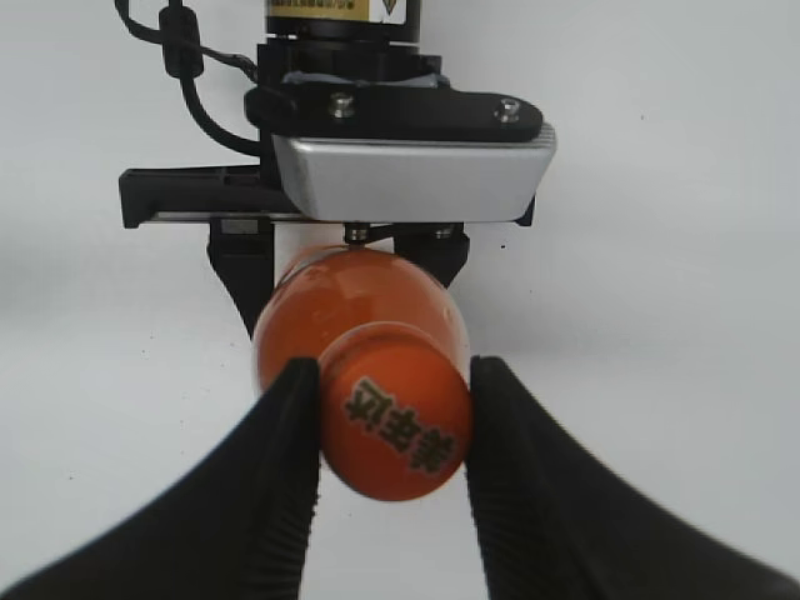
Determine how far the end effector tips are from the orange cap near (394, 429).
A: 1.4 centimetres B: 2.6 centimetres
A
